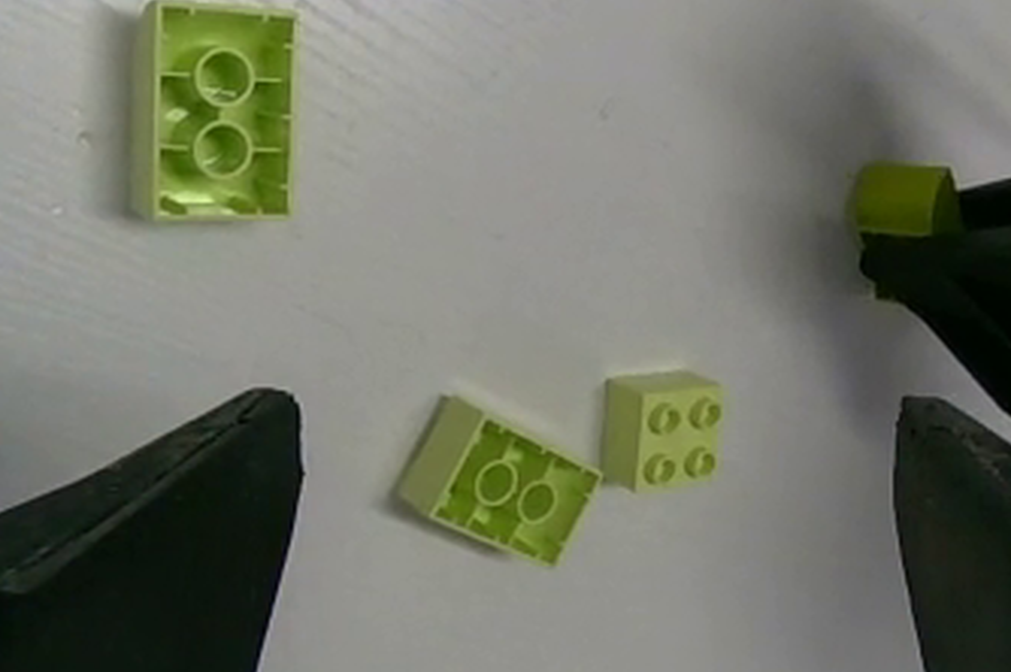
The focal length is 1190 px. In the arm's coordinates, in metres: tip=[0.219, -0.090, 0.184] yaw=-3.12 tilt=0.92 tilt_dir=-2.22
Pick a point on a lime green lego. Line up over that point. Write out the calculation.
Lime green lego: at (216, 65)
Going straight down, the gripper lands at: (158, 241)
Offset right in the picture ≈ 0.011 m
Offset up in the picture ≈ 0.042 m
Picture right, in the arm's axes = (cos(yaw), sin(yaw)) = (cos(-3.12), sin(-3.12)) = (-1.000, -0.022)
Picture up, in the arm's axes = (-sin(yaw), cos(yaw)) = (0.022, -1.000)
Move = offset right × picture right + offset up × picture up = 0.011 × (-1.000, -0.022) + 0.042 × (0.022, -1.000) = (-0.010, -0.042) m
Target = tip + move = (0.219, -0.090) + (-0.010, -0.042) = (0.209, -0.132) m
Length of the move = √((-0.010)² + (-0.042)²) = 0.043 m
Lined up to begin with (within 0.02 m)? 0.043 ≥ 0.02, so no
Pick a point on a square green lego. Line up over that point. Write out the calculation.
Square green lego: at (667, 413)
Going straight down, the gripper lands at: (158, 241)
Offset right in the picture ≈ 0.139 m
Offset up in the picture ≈ -0.065 m
Picture right, in the arm's axes = (cos(yaw), sin(yaw)) = (cos(-3.12), sin(-3.12)) = (-1.000, -0.022)
Picture up, in the arm's axes = (-sin(yaw), cos(yaw)) = (0.022, -1.000)
Move = offset right × picture right + offset up × picture up = 0.139 × (-1.000, -0.022) + (-0.065) × (0.022, -1.000) = (-0.140, 0.062) m
Target = tip + move = (0.219, -0.090) + (-0.140, 0.062) = (0.079, -0.028) m
Length of the move = √((-0.140)² + 0.062²) = 0.153 m
Lined up to begin with (within 0.02 m)? 0.153 ≥ 0.02, so no
